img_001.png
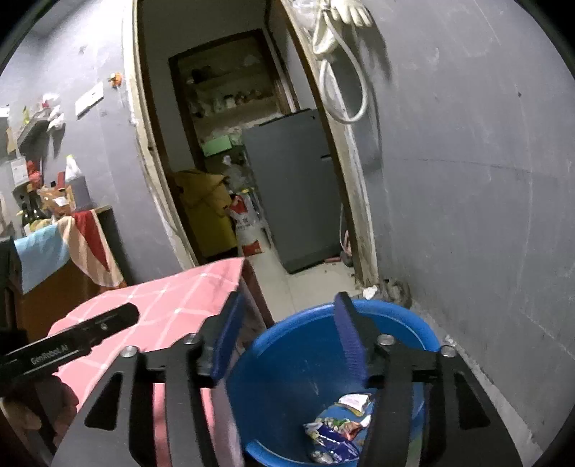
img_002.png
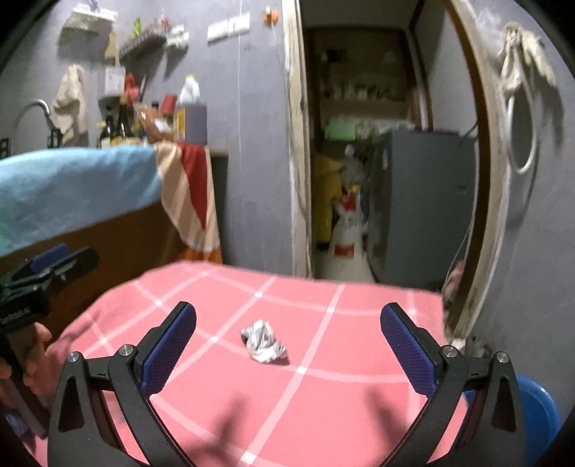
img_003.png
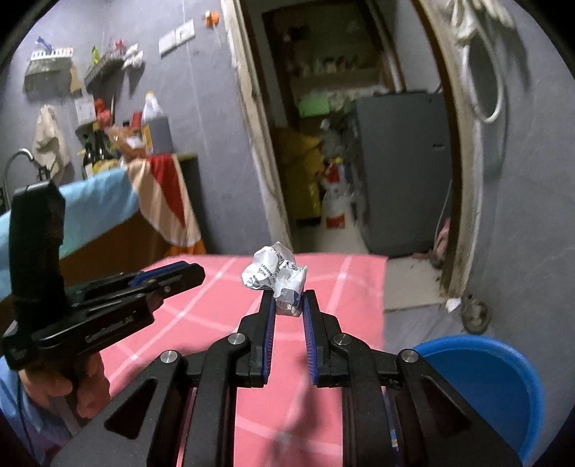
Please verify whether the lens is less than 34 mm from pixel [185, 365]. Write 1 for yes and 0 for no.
0
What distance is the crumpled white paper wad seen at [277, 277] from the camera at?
The depth is 120 mm.
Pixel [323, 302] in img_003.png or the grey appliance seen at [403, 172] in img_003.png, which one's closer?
Pixel [323, 302] in img_003.png, I think.
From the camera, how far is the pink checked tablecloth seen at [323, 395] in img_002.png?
It's 150 mm away.
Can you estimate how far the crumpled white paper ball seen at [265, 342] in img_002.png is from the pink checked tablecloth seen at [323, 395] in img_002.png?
Roughly 82 mm in a straight line.
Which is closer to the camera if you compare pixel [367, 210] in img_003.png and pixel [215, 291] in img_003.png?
pixel [215, 291] in img_003.png
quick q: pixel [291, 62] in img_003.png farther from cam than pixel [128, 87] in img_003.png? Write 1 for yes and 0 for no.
1
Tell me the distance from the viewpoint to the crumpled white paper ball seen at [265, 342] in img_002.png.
Maybe 207 mm.
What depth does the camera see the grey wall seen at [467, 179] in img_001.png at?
It's 374 mm away.
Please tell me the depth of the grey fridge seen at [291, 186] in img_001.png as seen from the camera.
Close to 1125 mm.
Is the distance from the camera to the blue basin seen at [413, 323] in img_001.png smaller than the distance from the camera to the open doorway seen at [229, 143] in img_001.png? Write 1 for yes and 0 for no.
1
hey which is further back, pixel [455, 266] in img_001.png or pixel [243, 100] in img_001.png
The farther one is pixel [243, 100] in img_001.png.
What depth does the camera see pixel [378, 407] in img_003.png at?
The depth is 43 mm.
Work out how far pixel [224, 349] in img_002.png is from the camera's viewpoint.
It's 212 mm away.
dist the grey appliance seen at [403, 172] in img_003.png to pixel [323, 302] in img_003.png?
Roughly 913 mm.
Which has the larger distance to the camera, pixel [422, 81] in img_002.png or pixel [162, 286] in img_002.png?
My answer is pixel [422, 81] in img_002.png.
